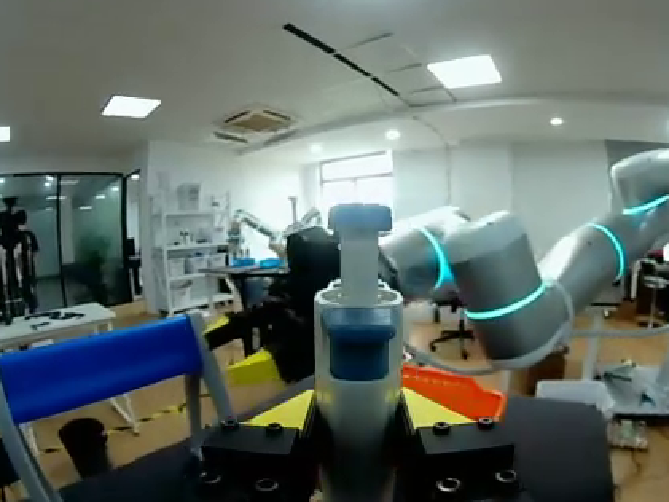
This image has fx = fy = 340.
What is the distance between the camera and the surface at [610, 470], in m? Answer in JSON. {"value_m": 0.30}
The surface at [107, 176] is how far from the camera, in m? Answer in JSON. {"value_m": 4.84}
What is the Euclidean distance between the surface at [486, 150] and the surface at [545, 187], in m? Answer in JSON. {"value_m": 1.08}
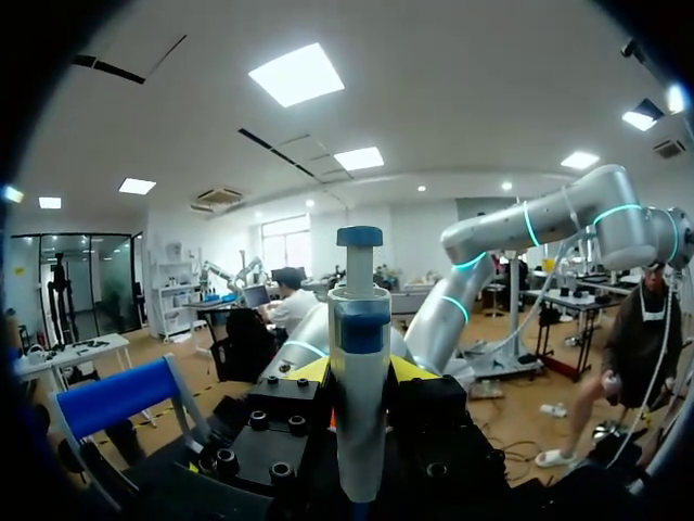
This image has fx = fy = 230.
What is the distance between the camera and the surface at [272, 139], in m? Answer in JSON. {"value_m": 2.17}
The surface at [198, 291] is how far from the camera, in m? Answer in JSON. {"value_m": 4.11}
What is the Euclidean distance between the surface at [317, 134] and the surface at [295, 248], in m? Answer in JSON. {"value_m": 3.94}
